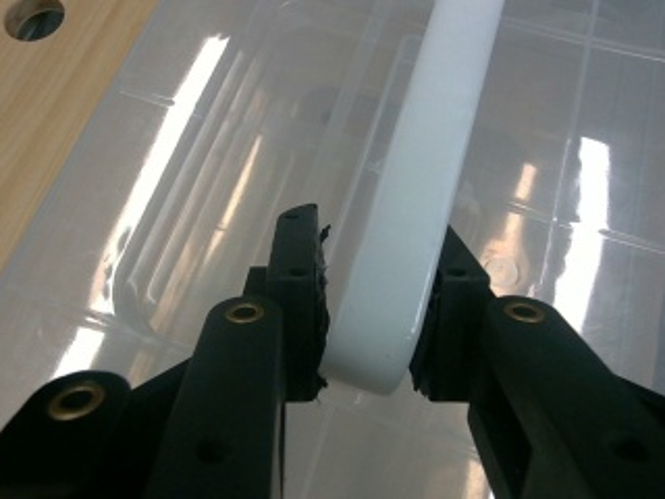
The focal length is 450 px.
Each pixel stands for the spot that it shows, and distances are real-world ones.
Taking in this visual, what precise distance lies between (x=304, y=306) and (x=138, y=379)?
0.765ft

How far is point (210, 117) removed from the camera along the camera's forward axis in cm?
33.5

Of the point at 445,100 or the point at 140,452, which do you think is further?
the point at 445,100

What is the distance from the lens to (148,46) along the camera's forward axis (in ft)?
1.17

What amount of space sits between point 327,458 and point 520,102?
285mm

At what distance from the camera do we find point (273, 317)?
76 mm

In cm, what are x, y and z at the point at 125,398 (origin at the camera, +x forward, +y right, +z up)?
(6.0, -2.8, -2.0)

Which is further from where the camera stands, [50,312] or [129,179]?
[129,179]

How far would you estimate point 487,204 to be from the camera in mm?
314

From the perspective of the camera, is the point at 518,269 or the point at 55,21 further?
the point at 55,21

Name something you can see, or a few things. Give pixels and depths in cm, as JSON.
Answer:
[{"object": "white handle", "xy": [408, 208], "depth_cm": 9.2}]

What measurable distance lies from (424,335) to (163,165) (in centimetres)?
28.3

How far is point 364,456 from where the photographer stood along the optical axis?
10.37 inches

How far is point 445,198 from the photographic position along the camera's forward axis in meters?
0.09

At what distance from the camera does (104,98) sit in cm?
34.0

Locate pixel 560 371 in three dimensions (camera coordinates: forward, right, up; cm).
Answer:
(6.4, 3.2, -1.7)

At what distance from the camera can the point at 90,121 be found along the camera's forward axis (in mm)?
334
